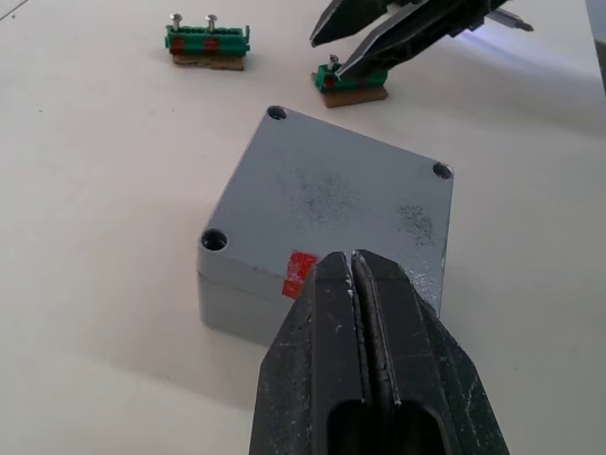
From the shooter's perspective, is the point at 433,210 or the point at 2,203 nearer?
the point at 433,210

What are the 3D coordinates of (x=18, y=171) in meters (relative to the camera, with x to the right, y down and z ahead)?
(-0.125, -0.025, 0.193)

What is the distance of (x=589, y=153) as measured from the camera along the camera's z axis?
274mm

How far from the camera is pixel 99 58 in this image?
0.244m

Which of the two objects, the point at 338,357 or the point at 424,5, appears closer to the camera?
the point at 338,357

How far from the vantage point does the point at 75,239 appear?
0.180 m

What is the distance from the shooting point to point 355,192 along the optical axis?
0.150 metres

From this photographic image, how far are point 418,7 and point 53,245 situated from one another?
0.210 meters

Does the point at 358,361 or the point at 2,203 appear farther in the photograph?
the point at 2,203

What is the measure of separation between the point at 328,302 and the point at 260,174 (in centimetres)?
8.9

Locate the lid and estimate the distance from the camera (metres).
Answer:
(340,192), 0.151 metres

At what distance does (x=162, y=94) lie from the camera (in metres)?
0.238

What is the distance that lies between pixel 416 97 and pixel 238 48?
0.111m

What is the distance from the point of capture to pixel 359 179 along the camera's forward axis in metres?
0.154

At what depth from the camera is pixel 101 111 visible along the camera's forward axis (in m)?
0.222

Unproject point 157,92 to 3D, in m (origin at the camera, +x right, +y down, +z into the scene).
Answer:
(-0.078, -0.072, 0.238)

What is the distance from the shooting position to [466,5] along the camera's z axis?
229mm

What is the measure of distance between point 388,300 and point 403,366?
0.55 inches
